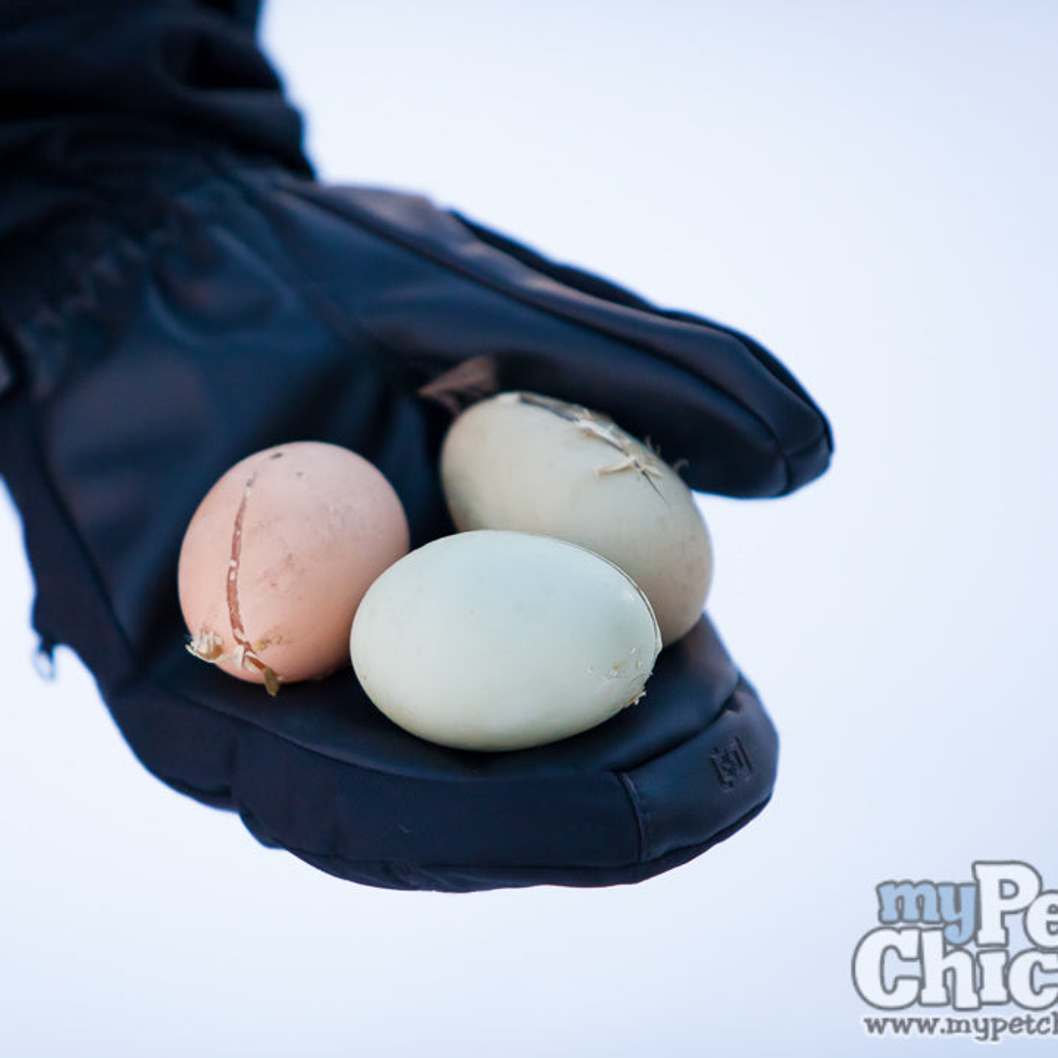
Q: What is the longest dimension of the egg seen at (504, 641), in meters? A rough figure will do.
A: 0.05 meters
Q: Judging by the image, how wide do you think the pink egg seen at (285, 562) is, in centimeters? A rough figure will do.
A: 5 centimeters
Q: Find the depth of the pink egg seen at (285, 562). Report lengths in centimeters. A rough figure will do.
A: 33 centimeters
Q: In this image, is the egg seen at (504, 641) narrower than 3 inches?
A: yes
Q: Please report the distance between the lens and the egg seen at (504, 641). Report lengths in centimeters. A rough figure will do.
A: 30 centimeters
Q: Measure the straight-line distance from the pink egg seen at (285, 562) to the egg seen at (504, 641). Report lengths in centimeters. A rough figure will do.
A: 5 centimeters
